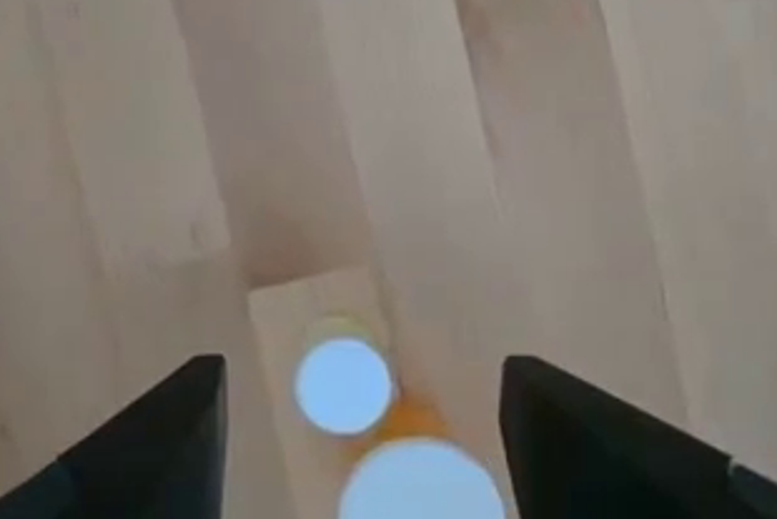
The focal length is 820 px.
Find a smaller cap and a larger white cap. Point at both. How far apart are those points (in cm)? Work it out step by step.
Smaller cap: pixel (344, 374), depth ≈ 22.4 cm
Larger white cap: pixel (422, 502), depth ≈ 22.0 cm
Gap in the image plane ≈ 4.0 cm
Depth gap = 22.4 − 22.0 = 0.4 cm
Distance = √(gap in the image plane² + depth gap²) = √(4.0² + 0.4²) = 4.0 cm
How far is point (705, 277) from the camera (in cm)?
27.8
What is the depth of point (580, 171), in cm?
27.7
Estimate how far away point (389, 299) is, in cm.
28.3
